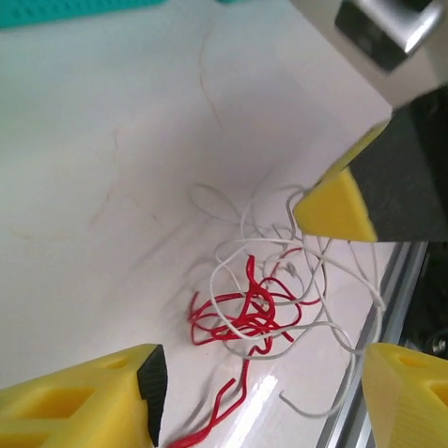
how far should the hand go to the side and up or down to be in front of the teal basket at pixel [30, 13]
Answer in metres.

left by 0.172; up by 0.096

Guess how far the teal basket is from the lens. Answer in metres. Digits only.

0.271

